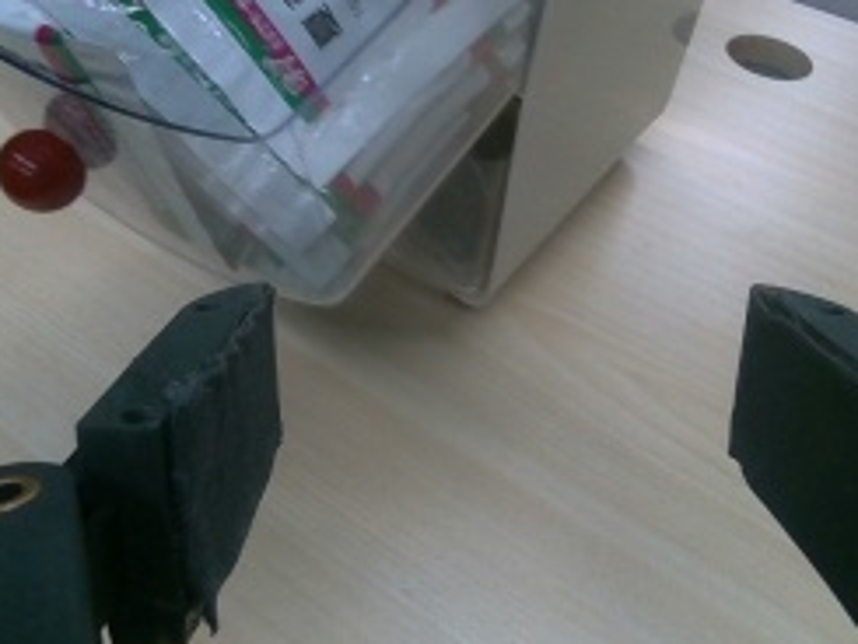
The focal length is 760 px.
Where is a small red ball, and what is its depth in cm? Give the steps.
Pixel: (36, 166)
Opposite edges: (13, 198), (67, 144)
Span in the image = √((67 − 13)² + (198 − 144)²) = 76 px
Physical span ≈ 1.5 cm
Depth = focal length × physical span ÷ span in the image = 760 × 1.5 ÷ 76 = 15.0 cm
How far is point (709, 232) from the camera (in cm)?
32.5
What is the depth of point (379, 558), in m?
0.218
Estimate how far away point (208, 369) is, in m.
0.077
